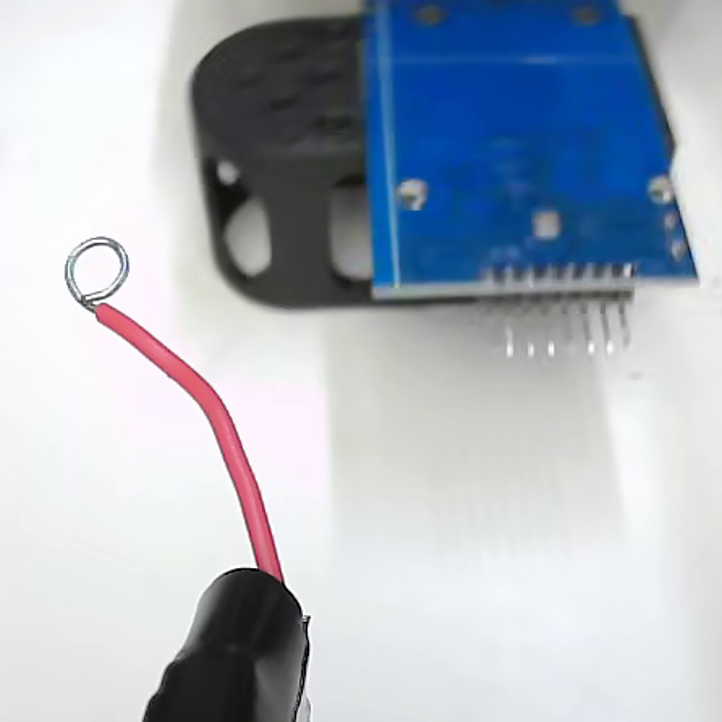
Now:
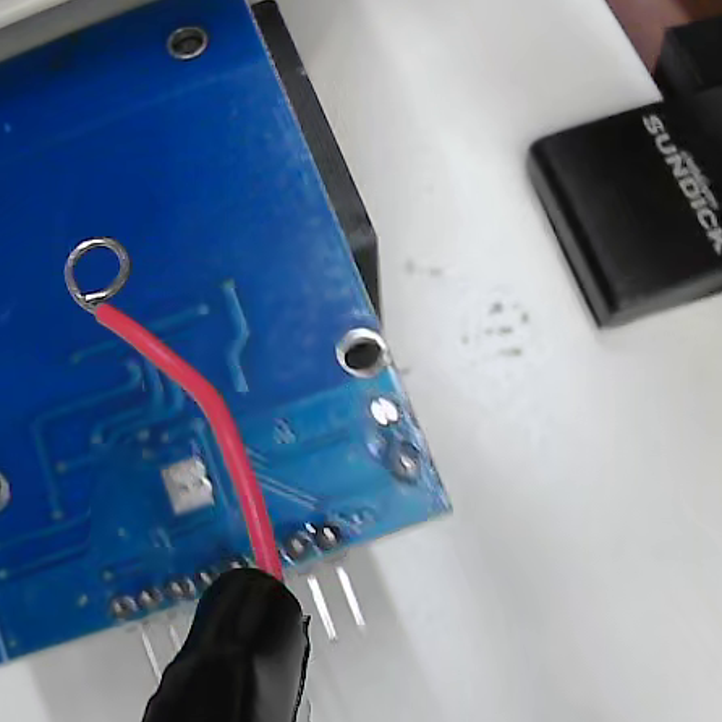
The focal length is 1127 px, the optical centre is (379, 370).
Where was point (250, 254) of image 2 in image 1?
[604, 127]
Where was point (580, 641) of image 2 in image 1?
out of view
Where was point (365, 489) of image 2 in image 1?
[648, 254]
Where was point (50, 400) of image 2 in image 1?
[467, 162]
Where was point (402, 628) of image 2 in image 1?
[613, 450]
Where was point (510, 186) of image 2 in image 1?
out of view
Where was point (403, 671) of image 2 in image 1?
[607, 477]
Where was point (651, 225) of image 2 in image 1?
out of view
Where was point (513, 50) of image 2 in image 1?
out of view
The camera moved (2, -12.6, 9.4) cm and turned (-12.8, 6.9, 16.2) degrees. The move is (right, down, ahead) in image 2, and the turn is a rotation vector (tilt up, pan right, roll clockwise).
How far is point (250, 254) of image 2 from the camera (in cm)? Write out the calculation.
Match in image 1: (604, 127)
Lens distortion: too large to triangulate
Depth by eye ≈ 19.3 cm
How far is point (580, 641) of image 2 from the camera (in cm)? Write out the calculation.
Match in image 1: out of view, so can't triangulate
Depth by eye ≈ 24.9 cm
